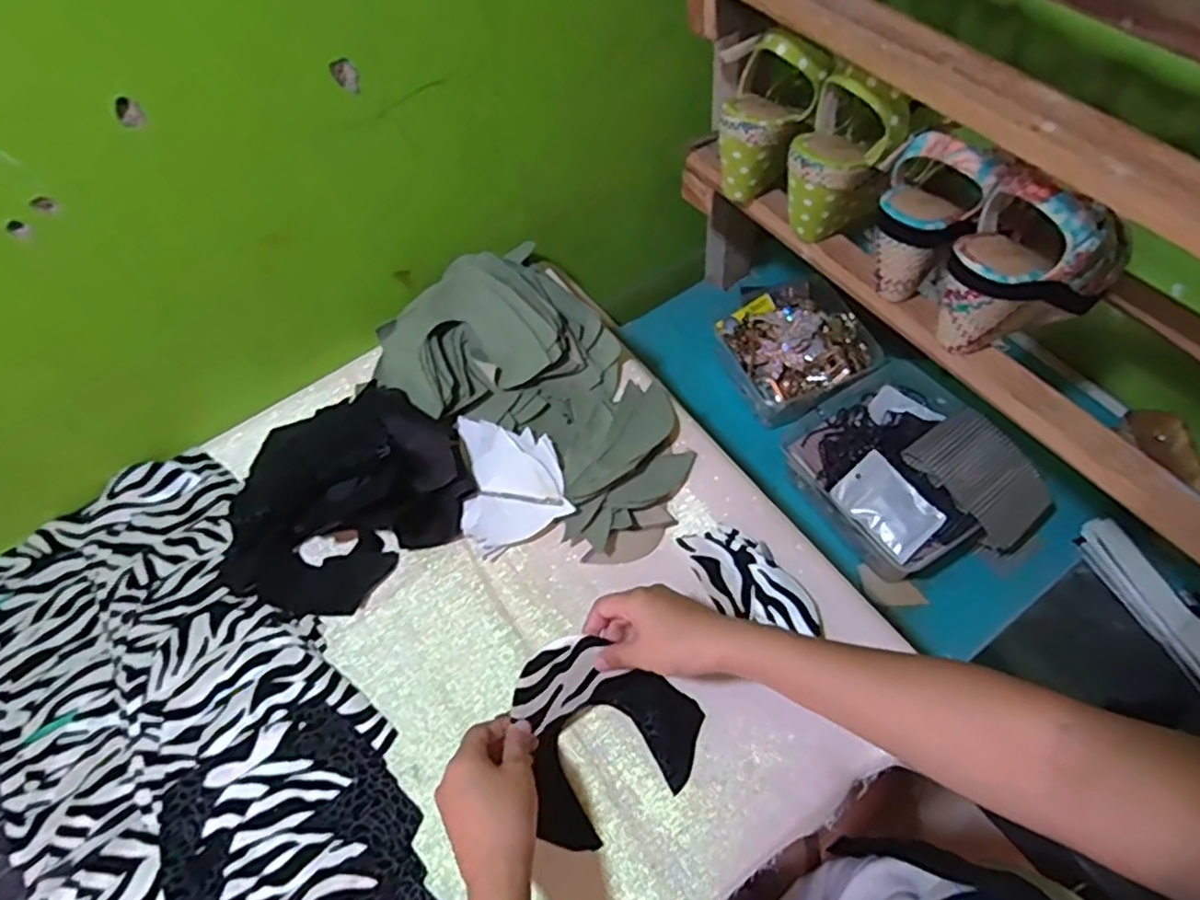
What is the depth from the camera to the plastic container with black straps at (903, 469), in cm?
72.5
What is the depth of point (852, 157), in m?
0.55
